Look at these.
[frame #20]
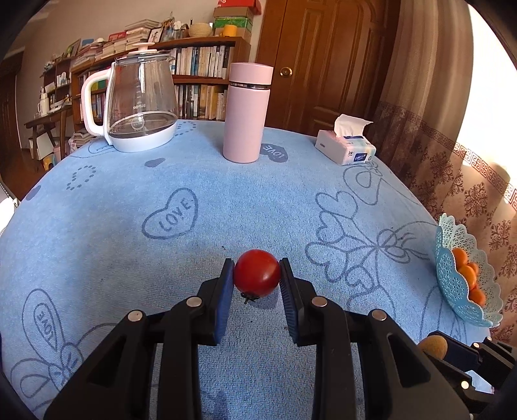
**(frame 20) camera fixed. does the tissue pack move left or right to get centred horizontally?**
left

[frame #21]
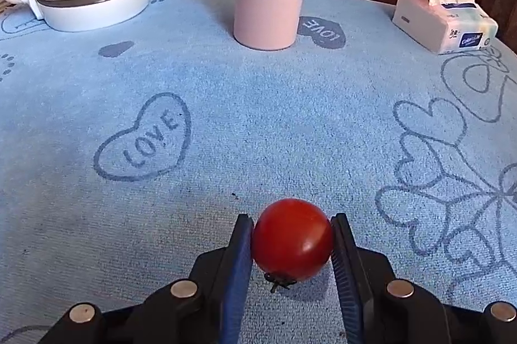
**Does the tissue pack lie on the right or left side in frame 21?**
right

